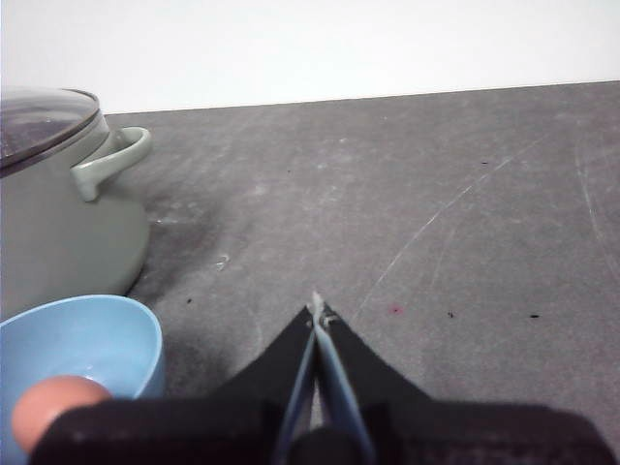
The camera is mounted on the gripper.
- If I'm looking through this camera, how far away is the spot at pixel (458, 126) in cm? Leave out the unit.
= 59
- If I'm looking through this camera, how far away is the spot at pixel (540, 204) in cm? Leave out the unit.
= 40
- If I'm looking through this camera, how far away is the spot at pixel (463, 164) in cm? Leave out the unit.
= 49
- If I'm looking through this camera, how far away is the spot at pixel (63, 358) in cm? Leave out the unit.
= 27
- If I'm looking through this camera, how far away is the spot at pixel (321, 444) in cm? Leave out the unit.
= 7
- If I'm looking through this camera, how far away is the spot at pixel (217, 439) in cm? Leave out the unit.
= 5
- Compute the depth of the spot at pixel (186, 287) in camera coordinates. Use cm. Leave out the unit.
= 36
